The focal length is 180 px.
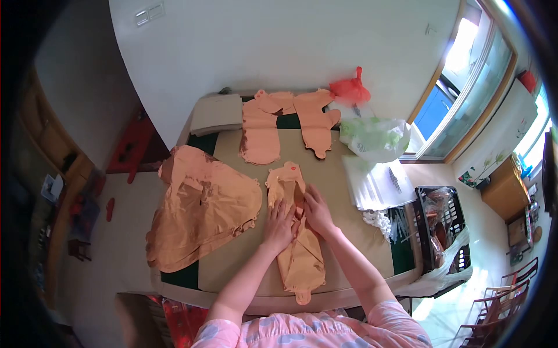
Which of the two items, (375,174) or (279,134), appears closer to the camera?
(375,174)

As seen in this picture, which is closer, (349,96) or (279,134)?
(279,134)

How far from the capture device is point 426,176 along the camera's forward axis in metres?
1.48

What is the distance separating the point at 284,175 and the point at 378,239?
0.38 metres

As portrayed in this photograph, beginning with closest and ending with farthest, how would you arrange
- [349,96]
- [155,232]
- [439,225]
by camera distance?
[155,232], [439,225], [349,96]

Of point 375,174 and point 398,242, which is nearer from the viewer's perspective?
point 398,242

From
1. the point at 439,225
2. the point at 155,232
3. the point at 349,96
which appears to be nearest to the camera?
the point at 155,232

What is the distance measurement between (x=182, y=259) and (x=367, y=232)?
58.3 centimetres

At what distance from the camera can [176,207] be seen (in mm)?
501

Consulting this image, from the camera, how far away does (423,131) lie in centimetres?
185.6

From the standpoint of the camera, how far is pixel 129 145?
145.0 centimetres

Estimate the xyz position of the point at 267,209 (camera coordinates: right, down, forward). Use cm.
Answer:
(-4.8, 11.1, 52.2)

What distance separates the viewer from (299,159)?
63.0cm

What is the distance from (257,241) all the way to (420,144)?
96.77 inches

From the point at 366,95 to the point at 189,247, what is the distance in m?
1.07

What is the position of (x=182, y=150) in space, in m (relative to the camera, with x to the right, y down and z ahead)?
(-0.402, -0.087, 0.625)

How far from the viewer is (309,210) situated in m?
0.49

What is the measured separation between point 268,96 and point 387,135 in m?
0.58

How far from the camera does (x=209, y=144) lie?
0.65 metres

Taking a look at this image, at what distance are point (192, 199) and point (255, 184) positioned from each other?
0.707ft

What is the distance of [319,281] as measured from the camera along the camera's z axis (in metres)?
0.42

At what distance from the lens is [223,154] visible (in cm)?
62.4

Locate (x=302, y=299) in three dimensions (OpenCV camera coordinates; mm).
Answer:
(51, 346, 395)
